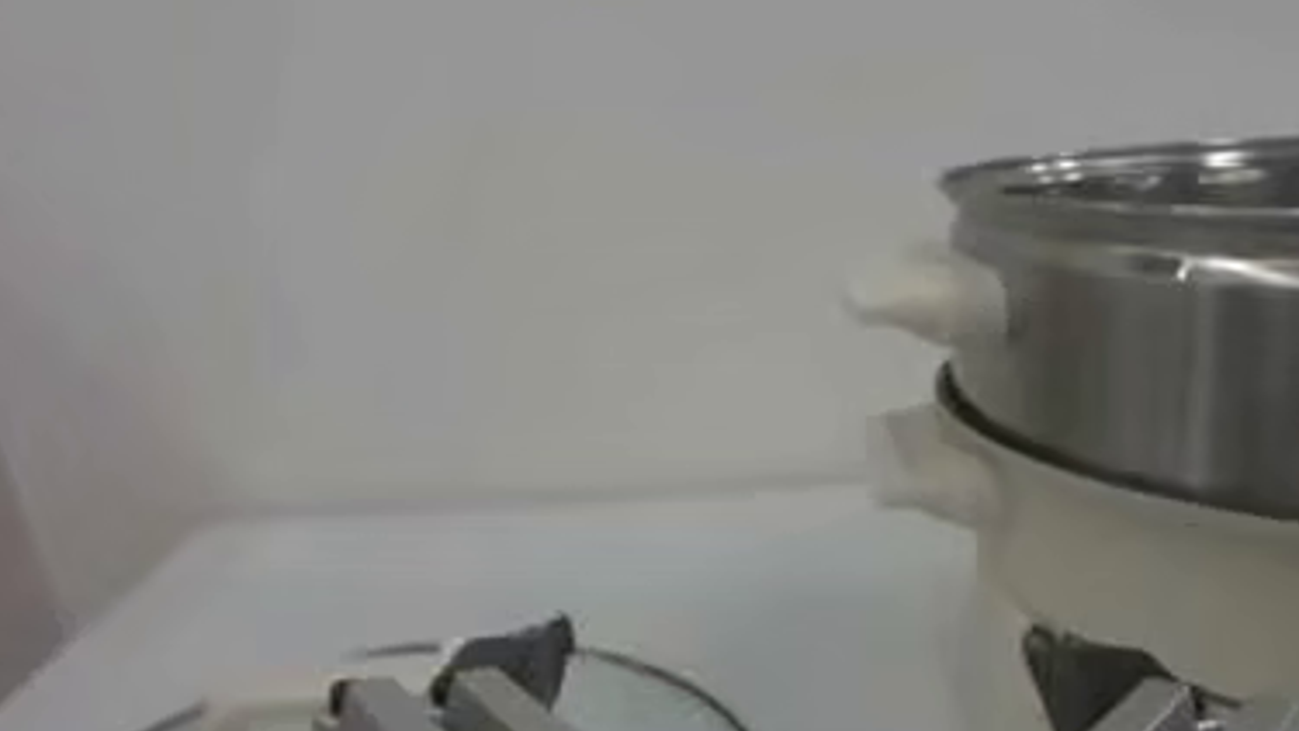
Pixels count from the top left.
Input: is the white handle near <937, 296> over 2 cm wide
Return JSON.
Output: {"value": true}
